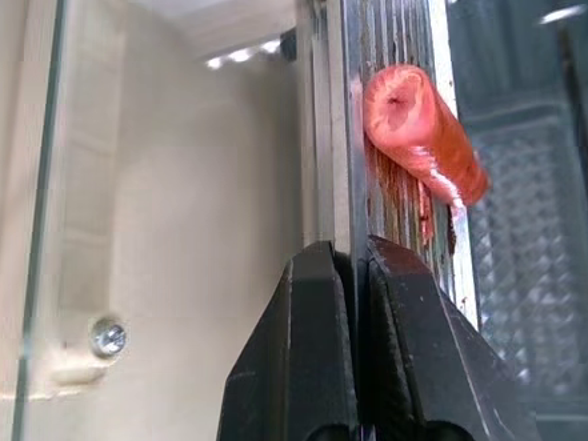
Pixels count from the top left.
Is it the spot at pixel 300,329 or the spot at pixel 459,172 that's closer to the camera? Tell me briefly.

Should be the spot at pixel 300,329.

Give me the depth of the spot at pixel 570,224. Tell me briefly.

Maybe 376 millimeters.

I'd like to know how much farther the spot at pixel 414,191 is than the spot at pixel 295,293 from where the camera is. Tell me briefly.

Roughly 75 millimeters.

